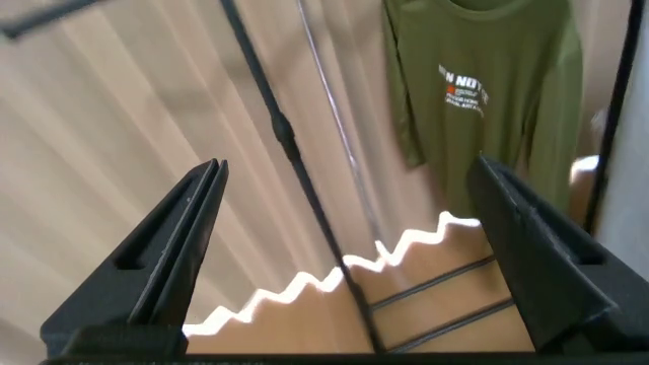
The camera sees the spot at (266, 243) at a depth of 106.7 centimeters.
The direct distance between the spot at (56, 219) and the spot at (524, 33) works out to 110.3 centimeters.
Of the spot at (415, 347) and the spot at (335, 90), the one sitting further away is the spot at (415, 347).
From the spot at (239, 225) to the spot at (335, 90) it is 49.4 centimeters.
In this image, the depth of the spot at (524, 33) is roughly 43.4 centimeters.
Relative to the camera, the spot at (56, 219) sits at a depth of 85.8 centimeters.
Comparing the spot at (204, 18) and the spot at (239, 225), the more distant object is the spot at (239, 225).
